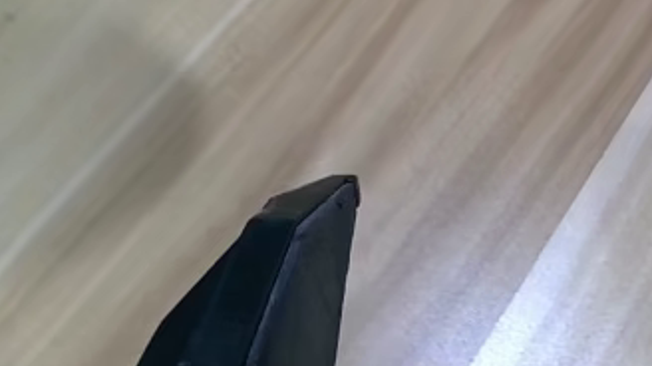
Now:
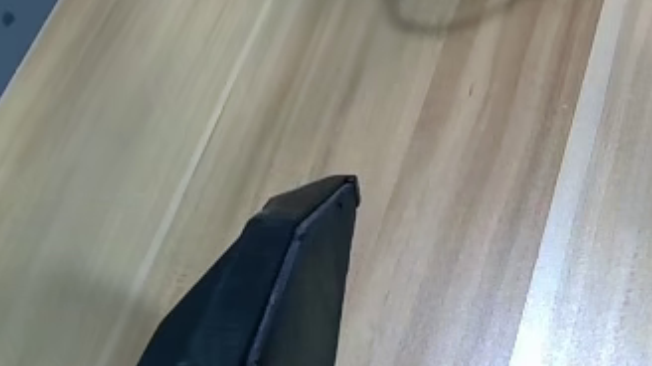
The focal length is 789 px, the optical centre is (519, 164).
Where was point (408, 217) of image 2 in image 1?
[482, 76]
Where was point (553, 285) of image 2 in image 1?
[608, 184]
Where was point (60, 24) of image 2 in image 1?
out of view
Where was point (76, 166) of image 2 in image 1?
out of view
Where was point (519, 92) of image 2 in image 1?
out of view
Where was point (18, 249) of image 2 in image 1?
out of view
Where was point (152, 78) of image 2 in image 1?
out of view
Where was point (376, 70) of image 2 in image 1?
out of view
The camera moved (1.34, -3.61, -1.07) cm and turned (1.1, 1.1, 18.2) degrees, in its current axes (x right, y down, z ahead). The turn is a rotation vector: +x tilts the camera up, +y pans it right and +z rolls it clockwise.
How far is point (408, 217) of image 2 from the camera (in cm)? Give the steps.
Same point in image 1: (482, 76)
Lens distortion: small
With the camera's turn undone = (482, 76) rotated by (-1.1, -1.1, -18.2) degrees = (444, 109)
Parallax in y = 109 - 217 = -108 px
Pixels from centre = 109 - 164 = -55 px
Depth = (focal length * move down - pixels from centre * move ahead) / parallax = (789 * (-3.61) - (-55) * (-1.07)) / (-108) = (-2848.29 - 58.85) / (-108) = -2907.14 / (-108) = 26.9 cm
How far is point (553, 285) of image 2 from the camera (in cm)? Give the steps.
Same point in image 1: (608, 184)
Lens distortion: small
With the camera's turn undone = (608, 184) rotated by (-1.1, -1.1, -18.2) degrees = (597, 172)
Parallax in y = 172 - 285 = -113 px
Pixels from centre = 172 - 164 = 8 px
Depth = (focal length * move down - pixels from centre * move ahead) / parallax = (789 * (-3.61) - 8 * (-1.07)) / (-113) = (-2848.29 - (-8.56)) / (-113) = -2839.73 / (-113) = 25.1 cm
